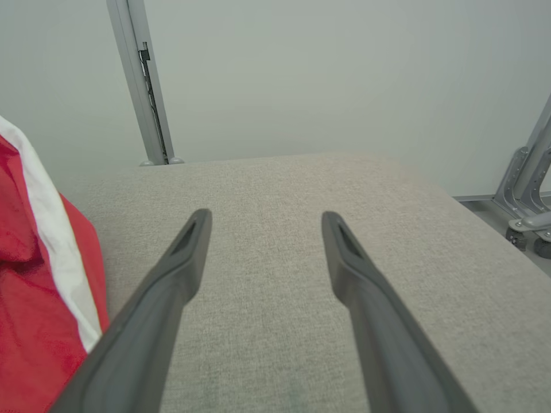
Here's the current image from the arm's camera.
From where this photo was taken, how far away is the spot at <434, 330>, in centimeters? 19.1 centimeters
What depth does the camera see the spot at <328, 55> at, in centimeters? 62.1 centimeters
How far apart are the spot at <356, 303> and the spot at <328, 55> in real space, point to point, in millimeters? 662 millimeters
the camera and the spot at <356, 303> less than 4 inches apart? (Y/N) Y
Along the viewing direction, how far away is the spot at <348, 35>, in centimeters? 60.2 centimeters
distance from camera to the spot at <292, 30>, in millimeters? 586 millimeters
